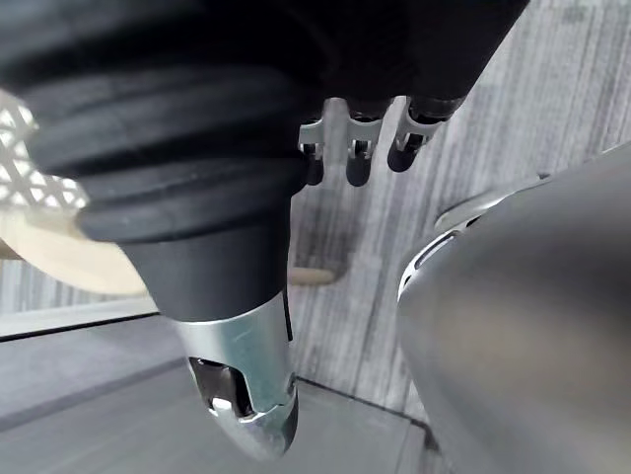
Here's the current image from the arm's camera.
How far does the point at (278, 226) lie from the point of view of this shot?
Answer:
6.6 centimeters
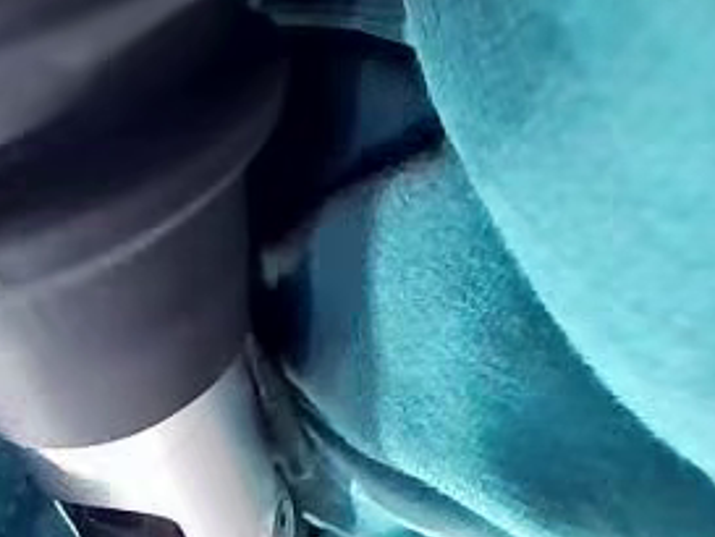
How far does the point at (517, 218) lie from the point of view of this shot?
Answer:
6.2 centimeters
